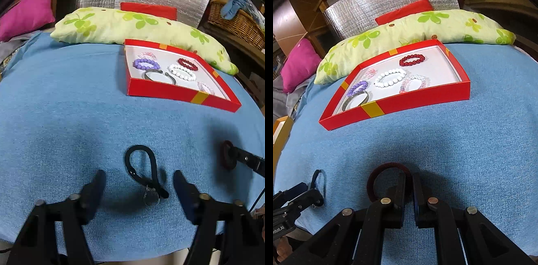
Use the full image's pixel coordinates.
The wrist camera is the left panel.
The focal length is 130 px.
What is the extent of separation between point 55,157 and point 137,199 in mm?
102

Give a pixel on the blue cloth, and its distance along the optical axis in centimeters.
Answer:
(57, 122), 14.6 centimeters

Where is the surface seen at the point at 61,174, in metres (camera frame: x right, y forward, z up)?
(-0.077, 0.114, -0.044)

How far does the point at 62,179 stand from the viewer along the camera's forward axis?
111 mm

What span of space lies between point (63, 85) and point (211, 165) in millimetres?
271

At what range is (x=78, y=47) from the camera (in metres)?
0.315

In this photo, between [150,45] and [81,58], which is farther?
[150,45]

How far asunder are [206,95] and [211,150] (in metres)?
0.098

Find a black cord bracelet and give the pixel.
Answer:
(153, 161)

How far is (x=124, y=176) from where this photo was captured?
12.5 cm

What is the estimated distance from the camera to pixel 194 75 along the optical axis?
0.845ft

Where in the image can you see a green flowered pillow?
[118, 24]

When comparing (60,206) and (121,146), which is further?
(121,146)

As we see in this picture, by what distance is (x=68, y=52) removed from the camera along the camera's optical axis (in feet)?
0.937

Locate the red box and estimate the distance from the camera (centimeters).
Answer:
(169, 93), 18.6 centimeters

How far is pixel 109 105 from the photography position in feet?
0.567

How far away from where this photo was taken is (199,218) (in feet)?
0.188

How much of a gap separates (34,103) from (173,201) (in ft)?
0.811

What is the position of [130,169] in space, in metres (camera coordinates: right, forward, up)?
(-0.002, 0.127, -0.039)

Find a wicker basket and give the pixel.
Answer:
(238, 22)

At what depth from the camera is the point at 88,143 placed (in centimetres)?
13.7

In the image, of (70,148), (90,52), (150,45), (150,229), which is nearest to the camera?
(150,229)
